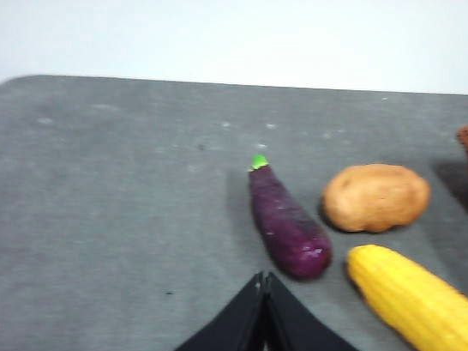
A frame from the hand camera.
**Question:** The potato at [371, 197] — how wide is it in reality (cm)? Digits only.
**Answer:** 6.0

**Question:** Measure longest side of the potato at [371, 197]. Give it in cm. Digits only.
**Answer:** 9.3

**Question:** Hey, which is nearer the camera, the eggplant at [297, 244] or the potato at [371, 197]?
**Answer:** eggplant

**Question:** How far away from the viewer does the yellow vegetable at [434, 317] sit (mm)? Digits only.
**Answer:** 230

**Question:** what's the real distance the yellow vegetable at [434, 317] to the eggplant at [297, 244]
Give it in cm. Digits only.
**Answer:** 9.9

